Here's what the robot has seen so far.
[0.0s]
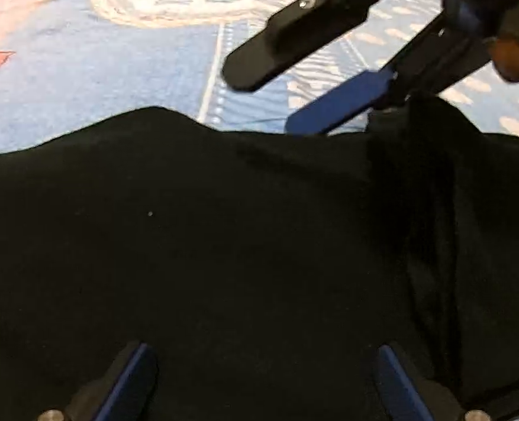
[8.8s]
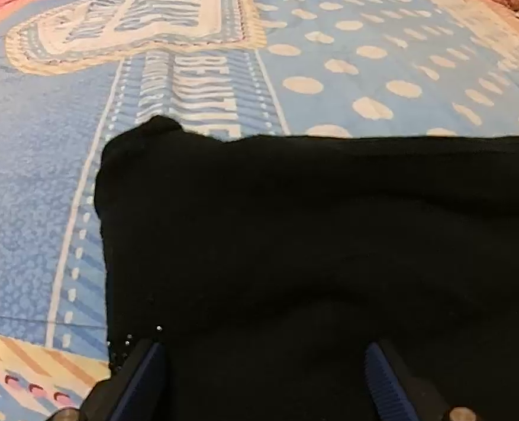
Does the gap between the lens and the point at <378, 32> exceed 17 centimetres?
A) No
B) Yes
B)
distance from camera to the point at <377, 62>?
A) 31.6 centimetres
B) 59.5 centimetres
A)
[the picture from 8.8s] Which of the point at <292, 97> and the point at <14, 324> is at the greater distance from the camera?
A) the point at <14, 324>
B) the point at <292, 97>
B)
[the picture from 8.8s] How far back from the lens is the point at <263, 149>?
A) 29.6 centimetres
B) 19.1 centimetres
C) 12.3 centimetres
C)
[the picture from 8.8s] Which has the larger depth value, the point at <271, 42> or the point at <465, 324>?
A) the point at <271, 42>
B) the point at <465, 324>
A)
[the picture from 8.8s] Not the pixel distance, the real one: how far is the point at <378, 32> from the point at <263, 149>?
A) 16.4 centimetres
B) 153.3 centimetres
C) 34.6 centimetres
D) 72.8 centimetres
C)
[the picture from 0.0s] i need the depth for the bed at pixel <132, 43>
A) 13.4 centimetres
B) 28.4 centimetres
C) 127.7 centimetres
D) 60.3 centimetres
B)
